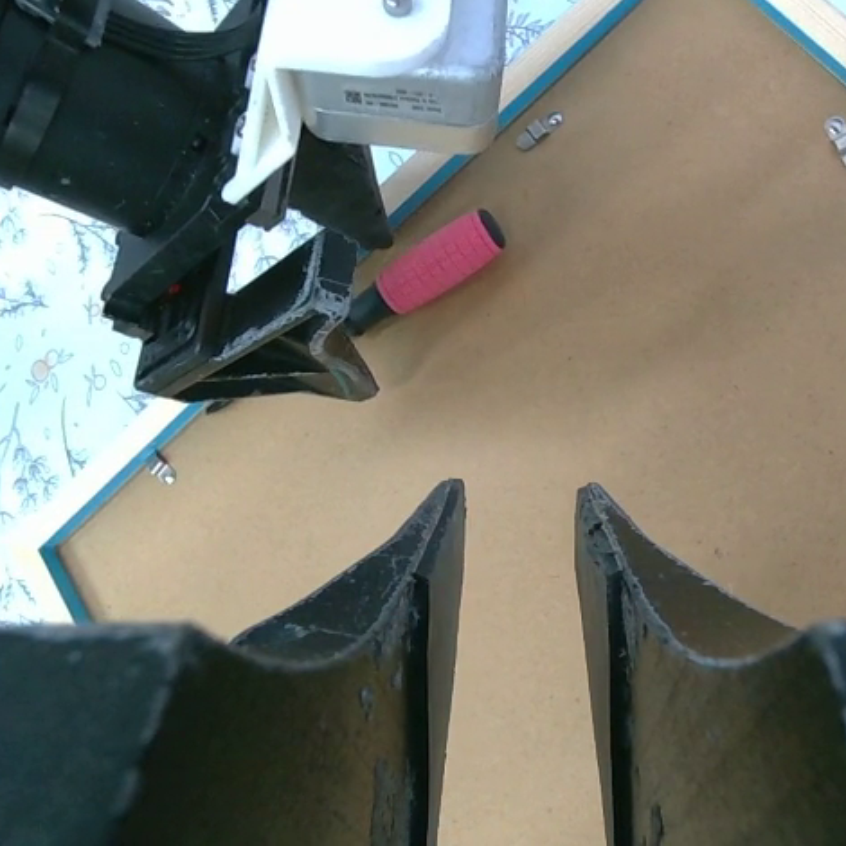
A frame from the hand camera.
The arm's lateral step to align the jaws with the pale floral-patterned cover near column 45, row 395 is 10.1 inches to the left.
